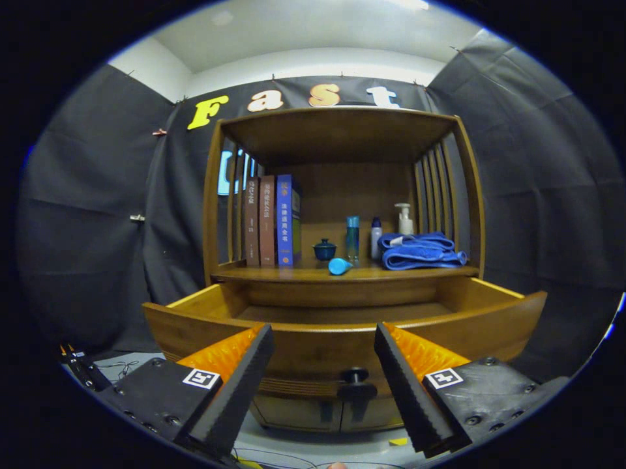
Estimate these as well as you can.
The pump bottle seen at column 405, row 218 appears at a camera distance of 59.2 cm.
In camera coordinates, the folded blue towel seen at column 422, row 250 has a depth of 38.6 cm.
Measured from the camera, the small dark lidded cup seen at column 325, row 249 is 59.0 cm away.
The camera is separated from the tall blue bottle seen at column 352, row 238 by 60.4 cm.
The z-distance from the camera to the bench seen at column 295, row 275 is 39.5 cm.
